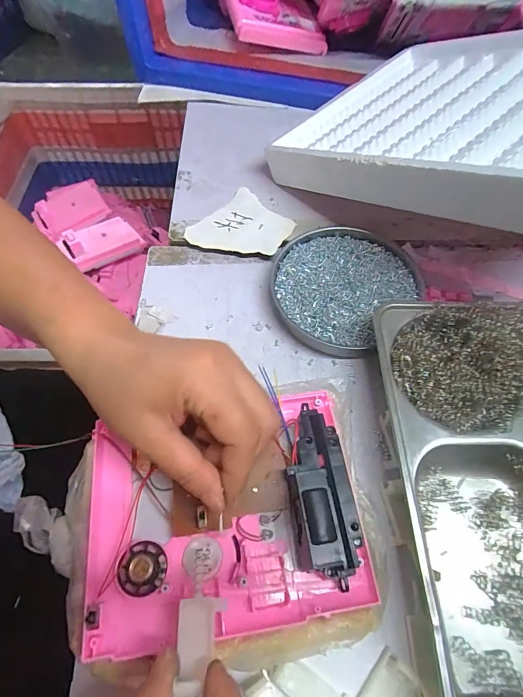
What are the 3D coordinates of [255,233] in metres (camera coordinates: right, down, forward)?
(-0.007, -0.120, 0.397)

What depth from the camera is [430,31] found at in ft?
1.647

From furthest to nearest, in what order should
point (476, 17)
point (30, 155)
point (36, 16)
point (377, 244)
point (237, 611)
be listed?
point (36, 16)
point (30, 155)
point (476, 17)
point (377, 244)
point (237, 611)

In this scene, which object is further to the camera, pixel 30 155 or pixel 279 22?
pixel 30 155

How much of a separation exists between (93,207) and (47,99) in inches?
14.79

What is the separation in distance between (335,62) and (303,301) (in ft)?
1.351

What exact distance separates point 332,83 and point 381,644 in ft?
2.001

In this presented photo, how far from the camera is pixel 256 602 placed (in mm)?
223

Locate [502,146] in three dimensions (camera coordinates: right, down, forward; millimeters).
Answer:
(179, -150, 283)

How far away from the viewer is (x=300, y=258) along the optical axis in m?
0.372

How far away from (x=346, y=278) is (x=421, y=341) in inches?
4.06

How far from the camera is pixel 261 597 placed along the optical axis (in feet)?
0.737

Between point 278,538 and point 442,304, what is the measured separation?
0.218 metres

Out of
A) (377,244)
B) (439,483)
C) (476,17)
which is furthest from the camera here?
(476,17)

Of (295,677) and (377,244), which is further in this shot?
(377,244)

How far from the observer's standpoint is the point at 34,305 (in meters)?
0.238

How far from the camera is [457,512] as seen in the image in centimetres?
26.9

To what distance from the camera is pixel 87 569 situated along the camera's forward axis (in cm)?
21.8

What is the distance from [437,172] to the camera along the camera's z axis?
267mm

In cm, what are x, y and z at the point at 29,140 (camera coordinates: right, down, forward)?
(-67.9, -61.1, 111.8)

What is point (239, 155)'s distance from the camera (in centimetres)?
46.2

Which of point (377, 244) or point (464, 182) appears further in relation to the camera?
point (377, 244)

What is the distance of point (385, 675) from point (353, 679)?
1.9 cm
